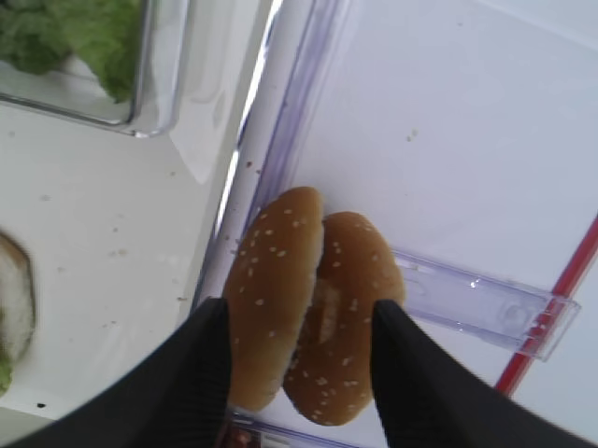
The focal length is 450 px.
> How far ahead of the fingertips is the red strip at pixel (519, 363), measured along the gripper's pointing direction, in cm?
about 11.2 cm
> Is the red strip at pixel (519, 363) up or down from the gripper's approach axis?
down
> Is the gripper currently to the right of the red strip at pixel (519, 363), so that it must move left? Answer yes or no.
no
